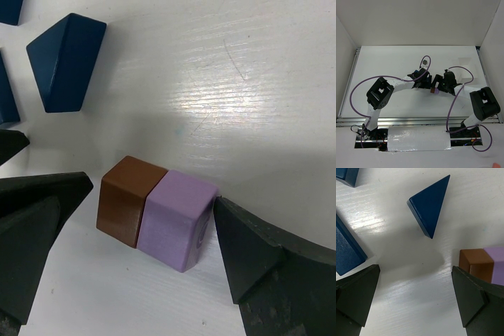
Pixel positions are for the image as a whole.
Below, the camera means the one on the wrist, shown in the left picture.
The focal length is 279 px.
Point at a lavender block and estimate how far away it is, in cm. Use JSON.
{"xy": [178, 221], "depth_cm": 13.6}
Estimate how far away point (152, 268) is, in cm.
18.3
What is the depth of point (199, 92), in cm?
14.2
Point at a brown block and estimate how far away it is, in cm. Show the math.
Position in the image: (123, 198)
Edges: (110, 235), (140, 160)
Apparent span = √((140 − 110)² + (235 − 160)²) = 81 px
Actual span ≈ 4.7 cm
Distance from the camera = focal length × actual span / apparent span = 279 × 4.7 / 81 = 16.2 cm
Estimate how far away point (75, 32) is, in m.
0.15
